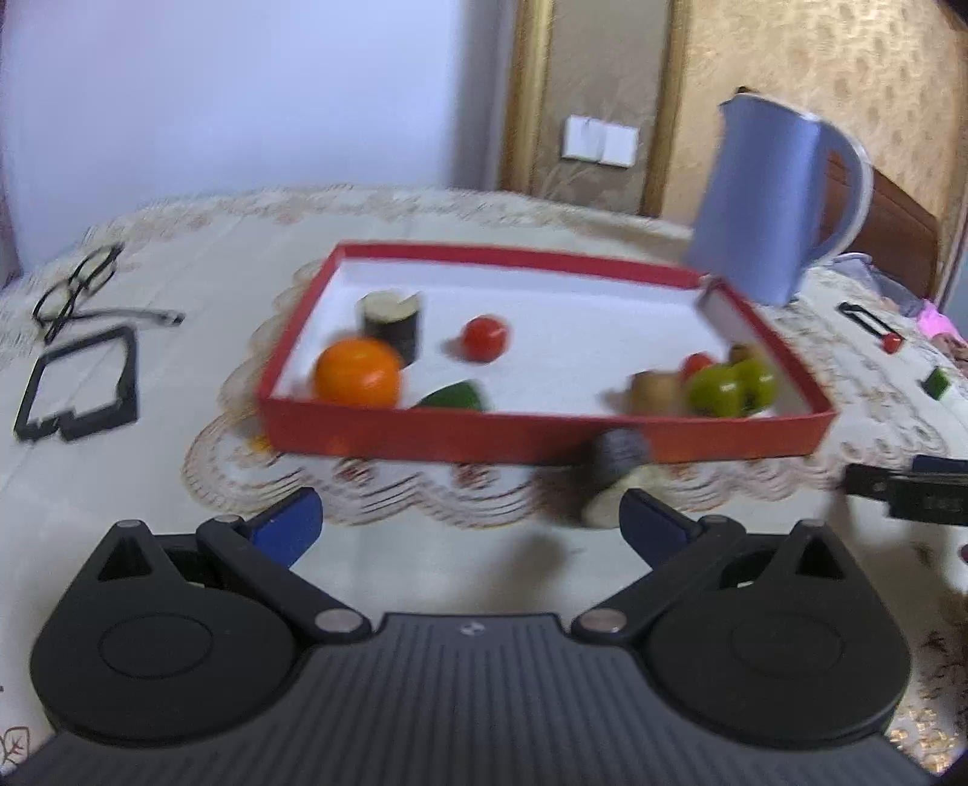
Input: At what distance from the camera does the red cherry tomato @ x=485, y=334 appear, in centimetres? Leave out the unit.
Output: 24.7
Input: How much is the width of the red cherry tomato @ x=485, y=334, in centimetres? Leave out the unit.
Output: 2.6
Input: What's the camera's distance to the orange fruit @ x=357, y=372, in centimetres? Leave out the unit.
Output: 18.9
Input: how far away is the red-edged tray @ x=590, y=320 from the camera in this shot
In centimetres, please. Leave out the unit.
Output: 31.4
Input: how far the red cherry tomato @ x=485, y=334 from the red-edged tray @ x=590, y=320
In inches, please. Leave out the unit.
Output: 4.1
